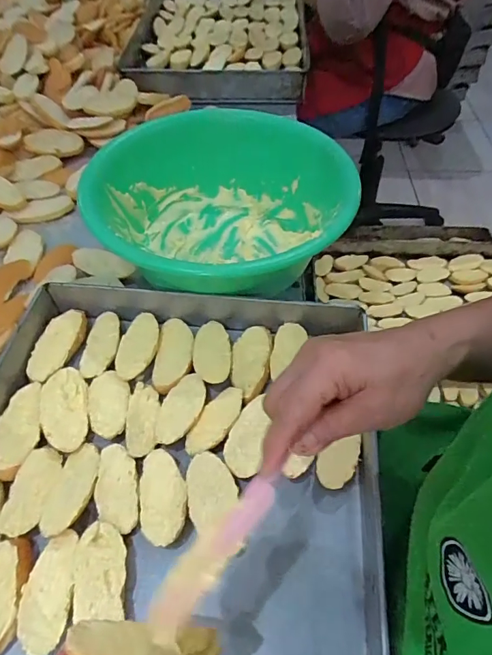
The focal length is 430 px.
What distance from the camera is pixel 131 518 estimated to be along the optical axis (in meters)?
0.369

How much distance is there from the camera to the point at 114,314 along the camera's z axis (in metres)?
0.505

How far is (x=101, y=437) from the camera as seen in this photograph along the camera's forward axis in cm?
41.5

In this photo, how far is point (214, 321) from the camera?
1.620 ft

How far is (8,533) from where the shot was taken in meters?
0.357

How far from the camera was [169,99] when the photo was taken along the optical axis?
2.505 feet

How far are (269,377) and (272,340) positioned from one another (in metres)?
0.047

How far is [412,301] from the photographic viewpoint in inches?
39.79

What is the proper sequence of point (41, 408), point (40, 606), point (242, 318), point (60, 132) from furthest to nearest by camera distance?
point (60, 132), point (242, 318), point (41, 408), point (40, 606)

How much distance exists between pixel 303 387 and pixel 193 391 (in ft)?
0.665

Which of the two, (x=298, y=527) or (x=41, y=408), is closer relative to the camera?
(x=298, y=527)

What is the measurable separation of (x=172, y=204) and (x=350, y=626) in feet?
1.780

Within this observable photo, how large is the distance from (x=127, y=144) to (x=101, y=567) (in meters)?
0.481

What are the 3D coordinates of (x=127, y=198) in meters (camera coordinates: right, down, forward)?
(-0.153, -0.167, 0.562)

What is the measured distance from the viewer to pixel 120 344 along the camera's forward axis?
1.555 feet

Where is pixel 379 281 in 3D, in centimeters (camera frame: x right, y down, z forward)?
(31.8, -11.0, 103.7)

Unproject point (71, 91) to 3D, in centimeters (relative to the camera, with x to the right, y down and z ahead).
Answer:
(-31.2, -42.3, 77.6)

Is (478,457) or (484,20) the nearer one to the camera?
(478,457)

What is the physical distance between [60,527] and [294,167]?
1.655 ft

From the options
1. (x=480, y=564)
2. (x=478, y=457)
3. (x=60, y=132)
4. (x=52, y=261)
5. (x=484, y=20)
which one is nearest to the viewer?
(x=480, y=564)

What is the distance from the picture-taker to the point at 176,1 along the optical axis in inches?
45.36

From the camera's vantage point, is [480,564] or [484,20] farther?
[484,20]

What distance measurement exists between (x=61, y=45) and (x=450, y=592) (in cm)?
98.8
